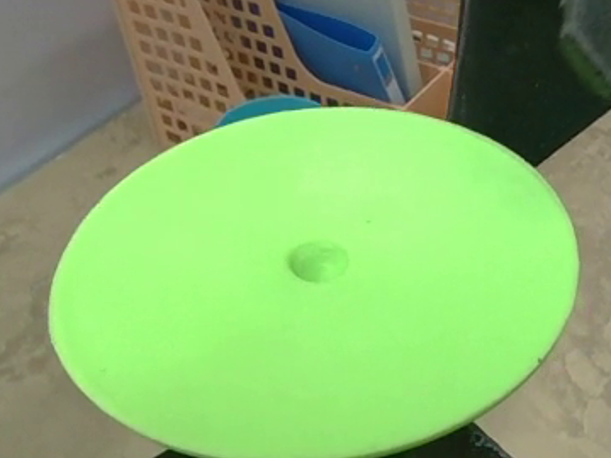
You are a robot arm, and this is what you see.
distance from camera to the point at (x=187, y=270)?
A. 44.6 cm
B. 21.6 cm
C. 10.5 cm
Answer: C.
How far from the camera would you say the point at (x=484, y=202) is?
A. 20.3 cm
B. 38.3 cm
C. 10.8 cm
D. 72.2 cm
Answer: C.
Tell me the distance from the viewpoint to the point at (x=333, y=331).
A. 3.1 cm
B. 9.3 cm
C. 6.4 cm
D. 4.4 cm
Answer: B.
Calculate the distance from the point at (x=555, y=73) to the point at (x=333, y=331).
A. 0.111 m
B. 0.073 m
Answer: A.
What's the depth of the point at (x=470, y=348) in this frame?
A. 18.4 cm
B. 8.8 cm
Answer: B.
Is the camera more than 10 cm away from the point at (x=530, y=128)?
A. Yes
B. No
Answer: A.
